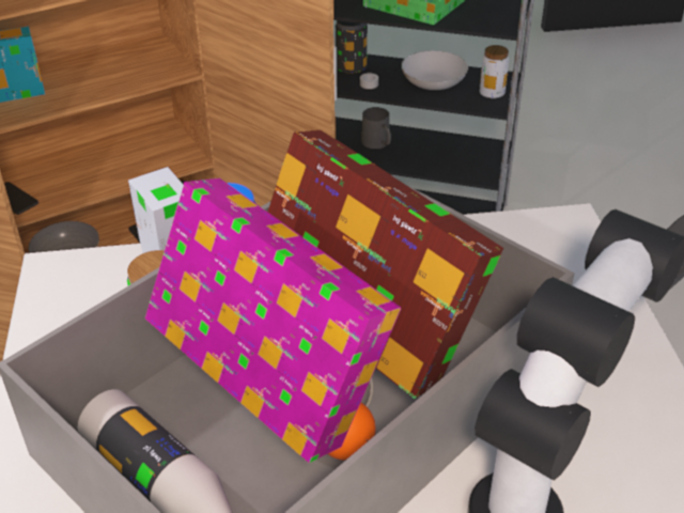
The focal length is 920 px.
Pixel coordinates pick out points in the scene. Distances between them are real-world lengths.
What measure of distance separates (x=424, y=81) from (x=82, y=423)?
1493 mm

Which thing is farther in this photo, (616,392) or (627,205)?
(627,205)

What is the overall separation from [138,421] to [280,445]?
187 millimetres

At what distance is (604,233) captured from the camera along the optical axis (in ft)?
3.607

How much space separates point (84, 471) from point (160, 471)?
9.0 centimetres

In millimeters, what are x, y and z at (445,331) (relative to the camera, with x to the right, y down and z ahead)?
(118, 86, 1055)

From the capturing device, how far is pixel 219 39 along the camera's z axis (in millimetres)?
2189

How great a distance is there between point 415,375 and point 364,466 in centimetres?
14.8

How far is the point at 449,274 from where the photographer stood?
3.407 ft

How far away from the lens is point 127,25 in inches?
95.80

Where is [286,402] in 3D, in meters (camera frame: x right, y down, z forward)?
(-0.062, 0.163, 1.031)

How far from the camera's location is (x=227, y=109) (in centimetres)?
231.2

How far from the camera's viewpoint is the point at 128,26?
243.6cm

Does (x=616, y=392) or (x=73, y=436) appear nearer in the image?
(x=73, y=436)

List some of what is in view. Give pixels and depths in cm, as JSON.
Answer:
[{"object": "box", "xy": [388, 250], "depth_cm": 108.7}]

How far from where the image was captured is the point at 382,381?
127.4 cm

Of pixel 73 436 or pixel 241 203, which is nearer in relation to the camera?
pixel 73 436

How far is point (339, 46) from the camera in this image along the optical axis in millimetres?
2460
